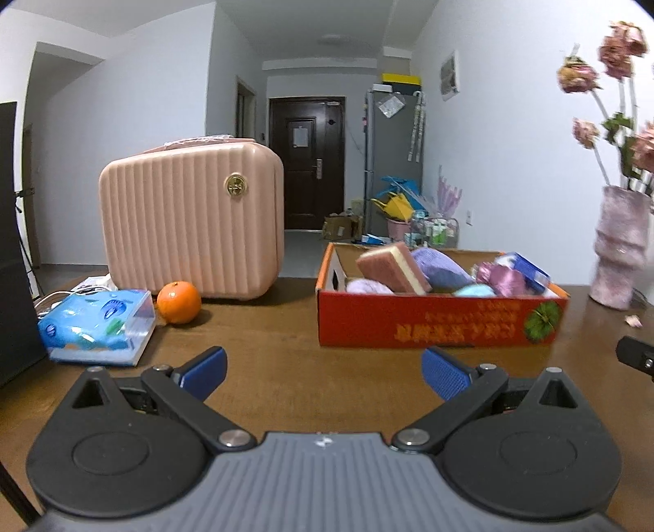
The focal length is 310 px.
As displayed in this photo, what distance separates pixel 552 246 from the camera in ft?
3.02

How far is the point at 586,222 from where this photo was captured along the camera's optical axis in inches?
28.18

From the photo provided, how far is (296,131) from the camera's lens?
437.1cm

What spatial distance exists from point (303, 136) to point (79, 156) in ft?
10.63

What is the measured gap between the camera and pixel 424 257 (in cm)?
39.4

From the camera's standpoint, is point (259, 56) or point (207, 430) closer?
point (207, 430)

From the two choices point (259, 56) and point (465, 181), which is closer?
point (465, 181)

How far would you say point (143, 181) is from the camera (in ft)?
1.26

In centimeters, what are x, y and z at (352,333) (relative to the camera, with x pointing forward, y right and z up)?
(33.8, 3.1, -6.7)

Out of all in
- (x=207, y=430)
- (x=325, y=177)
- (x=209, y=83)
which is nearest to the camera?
(x=207, y=430)

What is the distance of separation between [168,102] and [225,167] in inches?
104.73

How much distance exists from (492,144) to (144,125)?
9.352ft

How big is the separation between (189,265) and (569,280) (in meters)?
1.12

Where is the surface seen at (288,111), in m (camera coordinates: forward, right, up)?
(4.263, -0.578, 2.521)

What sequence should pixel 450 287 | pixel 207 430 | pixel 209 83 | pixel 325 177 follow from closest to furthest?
pixel 207 430 → pixel 450 287 → pixel 209 83 → pixel 325 177

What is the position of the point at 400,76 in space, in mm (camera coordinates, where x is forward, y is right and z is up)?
(2623, 779, 2043)

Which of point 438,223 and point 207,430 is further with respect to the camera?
point 438,223

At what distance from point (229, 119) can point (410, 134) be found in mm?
1889

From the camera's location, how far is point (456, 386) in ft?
0.33

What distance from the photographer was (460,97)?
1697mm

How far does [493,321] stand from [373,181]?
2728 millimetres

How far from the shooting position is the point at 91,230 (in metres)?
2.60

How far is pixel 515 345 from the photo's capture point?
1.080 feet
